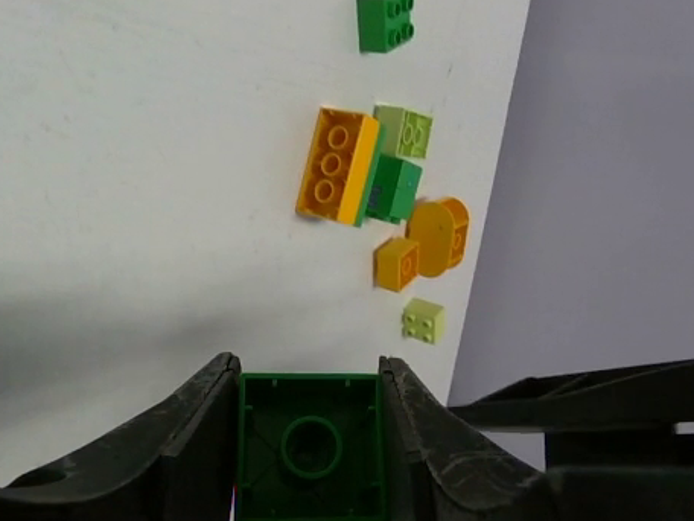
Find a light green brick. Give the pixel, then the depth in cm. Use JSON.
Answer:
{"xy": [404, 131], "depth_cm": 40.9}

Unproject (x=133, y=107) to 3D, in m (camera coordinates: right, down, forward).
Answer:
(-0.089, -0.063, 0.250)

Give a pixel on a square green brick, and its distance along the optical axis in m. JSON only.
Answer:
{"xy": [385, 19], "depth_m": 0.365}

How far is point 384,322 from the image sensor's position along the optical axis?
51.2 cm

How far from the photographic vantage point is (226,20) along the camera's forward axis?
0.929ft

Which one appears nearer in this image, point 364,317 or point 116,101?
point 116,101

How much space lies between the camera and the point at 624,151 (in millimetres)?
644

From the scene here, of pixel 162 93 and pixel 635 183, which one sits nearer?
pixel 162 93

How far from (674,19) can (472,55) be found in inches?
9.30

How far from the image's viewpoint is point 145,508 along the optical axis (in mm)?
69

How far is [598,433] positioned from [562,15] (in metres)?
0.57

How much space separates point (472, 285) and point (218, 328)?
47.5 cm

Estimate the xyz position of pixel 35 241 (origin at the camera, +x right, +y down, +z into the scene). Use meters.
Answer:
(-0.119, -0.007, 0.226)

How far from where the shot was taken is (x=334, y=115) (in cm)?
36.0

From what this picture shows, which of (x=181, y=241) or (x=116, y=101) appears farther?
(x=181, y=241)

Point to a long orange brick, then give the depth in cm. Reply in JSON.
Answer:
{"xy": [337, 165], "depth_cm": 36.6}

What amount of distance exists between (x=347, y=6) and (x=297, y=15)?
0.05m

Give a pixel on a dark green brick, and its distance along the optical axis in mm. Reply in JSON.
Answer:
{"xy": [311, 457], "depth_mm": 137}

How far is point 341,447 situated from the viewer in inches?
5.08

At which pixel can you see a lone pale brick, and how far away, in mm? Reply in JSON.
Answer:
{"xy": [423, 322], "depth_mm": 534}

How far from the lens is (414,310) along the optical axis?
0.54 meters

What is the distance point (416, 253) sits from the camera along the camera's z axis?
0.48 meters
